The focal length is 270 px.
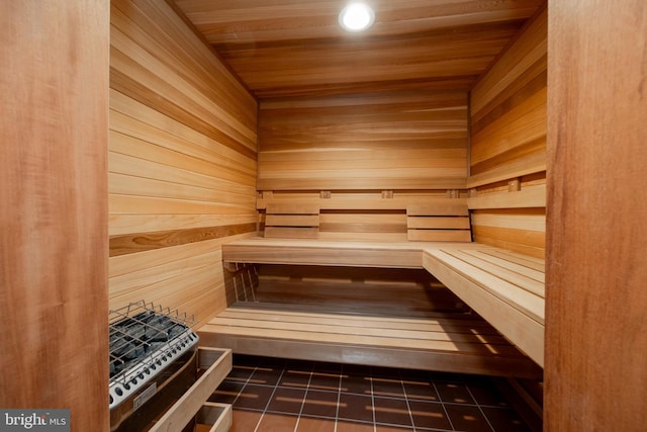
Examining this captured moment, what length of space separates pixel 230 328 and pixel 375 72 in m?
2.41

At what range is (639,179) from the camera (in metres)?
0.44

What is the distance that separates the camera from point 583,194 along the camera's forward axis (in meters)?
0.52

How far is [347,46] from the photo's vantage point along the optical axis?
203 centimetres

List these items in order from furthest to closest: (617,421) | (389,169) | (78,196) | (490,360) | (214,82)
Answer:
(389,169), (214,82), (490,360), (78,196), (617,421)

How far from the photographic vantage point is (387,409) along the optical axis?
1.79m

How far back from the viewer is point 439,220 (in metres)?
2.57

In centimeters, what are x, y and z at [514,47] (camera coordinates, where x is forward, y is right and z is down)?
(194, 139, -123)

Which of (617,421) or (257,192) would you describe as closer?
(617,421)

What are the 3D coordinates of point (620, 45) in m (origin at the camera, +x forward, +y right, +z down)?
(0.46, 0.52, -0.30)

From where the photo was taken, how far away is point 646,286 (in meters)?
0.43

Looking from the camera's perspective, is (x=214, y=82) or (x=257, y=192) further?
(x=257, y=192)

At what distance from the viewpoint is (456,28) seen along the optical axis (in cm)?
186

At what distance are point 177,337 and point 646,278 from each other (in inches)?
61.6

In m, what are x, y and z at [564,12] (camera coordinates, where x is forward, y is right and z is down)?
(0.57, 0.52, -0.44)

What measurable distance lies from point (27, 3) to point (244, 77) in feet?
7.12

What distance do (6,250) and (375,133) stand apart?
8.72 ft

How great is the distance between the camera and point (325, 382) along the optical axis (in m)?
2.07

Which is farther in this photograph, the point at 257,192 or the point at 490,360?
the point at 257,192

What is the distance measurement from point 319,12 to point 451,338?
235 centimetres

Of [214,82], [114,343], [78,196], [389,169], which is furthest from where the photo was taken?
[389,169]

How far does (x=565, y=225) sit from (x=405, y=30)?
1863 millimetres

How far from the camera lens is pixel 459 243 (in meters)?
2.41
